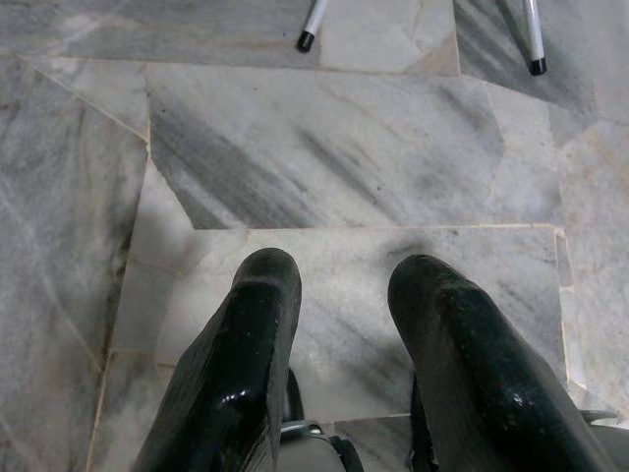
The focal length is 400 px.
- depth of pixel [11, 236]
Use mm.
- 622 mm
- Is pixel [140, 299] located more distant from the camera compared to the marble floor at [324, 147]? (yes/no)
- no
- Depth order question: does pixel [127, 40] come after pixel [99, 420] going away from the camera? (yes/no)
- yes
